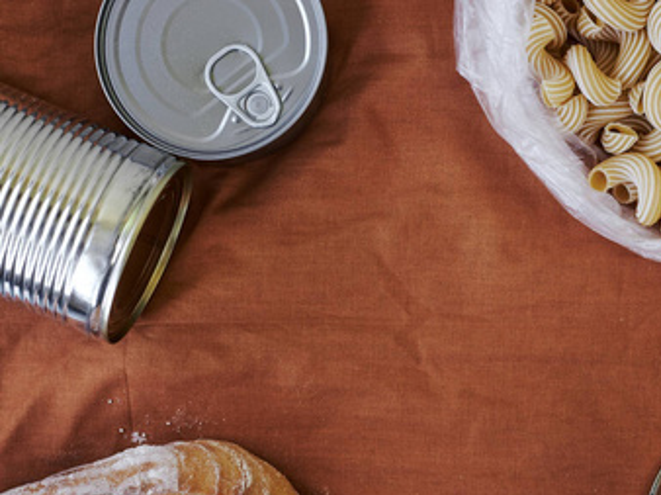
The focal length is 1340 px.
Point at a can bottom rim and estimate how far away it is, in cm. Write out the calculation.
Position in the image: (145, 249)
Edge pixels: (108, 341), (182, 163)
Apparent size = √((182 - 108)² + (341 - 163)²) = 193 px
True size ≈ 7.6 cm
Distance = focal length × true size / apparent size = 1340 × 7.6 / 193 = 52.8 cm
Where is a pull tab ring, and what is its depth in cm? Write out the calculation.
Position in the image: (253, 94)
Edge pixels: (218, 51), (272, 124)
Apparent size = √((272 - 218)² + (124 - 51)²) = 91 px
True size ≈ 3.5 cm
Distance = focal length × true size / apparent size = 1340 × 3.5 / 91 = 51.5 cm
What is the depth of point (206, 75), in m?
0.510
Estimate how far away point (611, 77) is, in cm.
49.9
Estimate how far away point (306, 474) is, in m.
0.538
